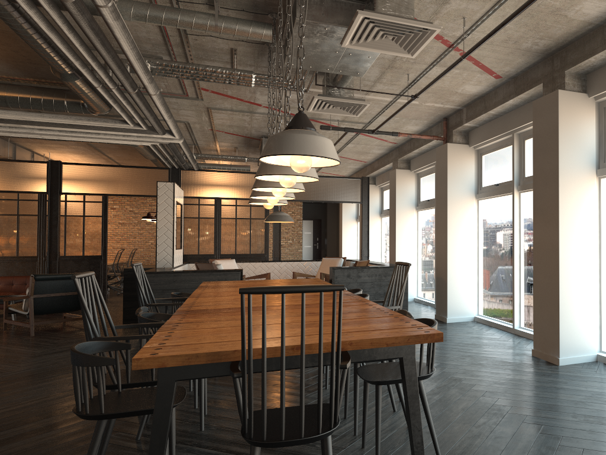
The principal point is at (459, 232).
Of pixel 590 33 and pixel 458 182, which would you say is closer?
pixel 590 33

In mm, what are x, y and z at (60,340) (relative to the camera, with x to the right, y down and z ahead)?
(-4887, 1323, 6043)

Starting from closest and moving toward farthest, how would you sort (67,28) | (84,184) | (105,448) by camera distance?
1. (105,448)
2. (67,28)
3. (84,184)

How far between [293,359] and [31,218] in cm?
1118

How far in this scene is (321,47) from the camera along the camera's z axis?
422 centimetres

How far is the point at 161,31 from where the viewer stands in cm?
446

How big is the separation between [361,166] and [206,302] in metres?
9.36

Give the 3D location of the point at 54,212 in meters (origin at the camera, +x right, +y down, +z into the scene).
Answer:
(-7.60, -0.37, 9.26)

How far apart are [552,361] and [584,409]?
1.34 m

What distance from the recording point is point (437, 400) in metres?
3.68

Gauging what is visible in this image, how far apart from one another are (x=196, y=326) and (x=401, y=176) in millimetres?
7785

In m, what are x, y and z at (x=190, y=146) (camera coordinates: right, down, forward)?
(-5.28, -1.70, 9.68)

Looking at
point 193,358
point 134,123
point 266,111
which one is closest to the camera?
point 193,358

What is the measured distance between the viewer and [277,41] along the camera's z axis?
15.3 feet

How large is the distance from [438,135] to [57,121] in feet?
16.6

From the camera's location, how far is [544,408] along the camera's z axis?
351 centimetres

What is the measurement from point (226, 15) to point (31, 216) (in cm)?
898

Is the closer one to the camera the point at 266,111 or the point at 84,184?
the point at 266,111

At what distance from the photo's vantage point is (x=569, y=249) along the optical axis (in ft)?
15.8

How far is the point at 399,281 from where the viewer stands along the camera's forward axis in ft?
12.8

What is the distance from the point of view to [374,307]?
9.94 feet

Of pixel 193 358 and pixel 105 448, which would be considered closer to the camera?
pixel 193 358

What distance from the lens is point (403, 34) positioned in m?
3.68
